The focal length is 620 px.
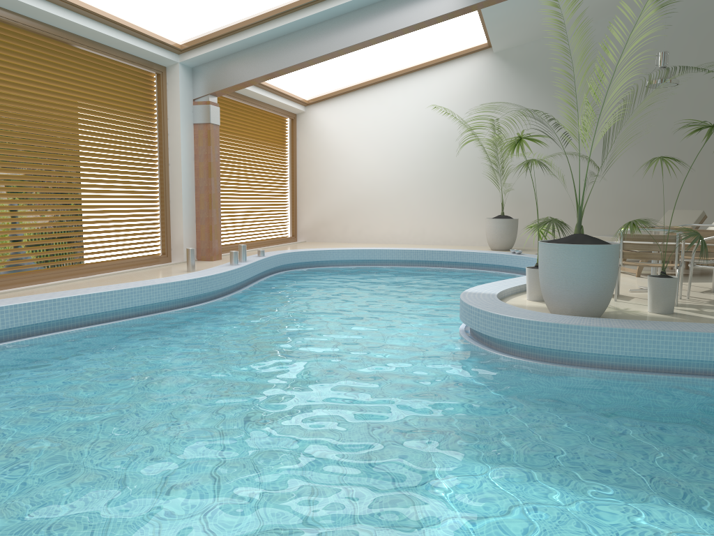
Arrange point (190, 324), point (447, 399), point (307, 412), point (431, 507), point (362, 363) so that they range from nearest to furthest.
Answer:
point (431, 507)
point (307, 412)
point (447, 399)
point (362, 363)
point (190, 324)

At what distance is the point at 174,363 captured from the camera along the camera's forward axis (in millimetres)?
4714

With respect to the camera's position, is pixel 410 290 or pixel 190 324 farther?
pixel 410 290

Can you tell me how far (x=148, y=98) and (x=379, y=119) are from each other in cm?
596

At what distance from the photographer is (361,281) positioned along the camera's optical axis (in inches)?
377

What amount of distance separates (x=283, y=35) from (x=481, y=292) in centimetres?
538

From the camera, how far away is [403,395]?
13.1ft

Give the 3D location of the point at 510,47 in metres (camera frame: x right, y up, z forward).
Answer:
(3.26, 4.66, 13.09)

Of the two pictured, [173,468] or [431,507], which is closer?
[431,507]

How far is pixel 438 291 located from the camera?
859cm

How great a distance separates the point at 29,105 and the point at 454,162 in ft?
28.8

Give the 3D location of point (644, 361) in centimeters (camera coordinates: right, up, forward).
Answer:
(213, -69, 457)

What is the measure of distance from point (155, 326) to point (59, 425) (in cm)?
273

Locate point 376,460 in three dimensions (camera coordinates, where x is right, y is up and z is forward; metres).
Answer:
(0.09, -0.93, 2.98)

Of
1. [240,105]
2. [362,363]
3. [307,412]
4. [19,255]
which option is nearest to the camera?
[307,412]

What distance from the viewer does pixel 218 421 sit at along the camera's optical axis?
137 inches

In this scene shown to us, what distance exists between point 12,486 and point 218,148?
7.96m

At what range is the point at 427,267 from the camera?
11.7 m

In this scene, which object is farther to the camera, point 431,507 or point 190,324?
point 190,324

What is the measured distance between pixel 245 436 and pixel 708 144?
12.2 meters

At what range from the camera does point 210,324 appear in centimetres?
623

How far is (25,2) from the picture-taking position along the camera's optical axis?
659 centimetres

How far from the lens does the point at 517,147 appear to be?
21.3ft
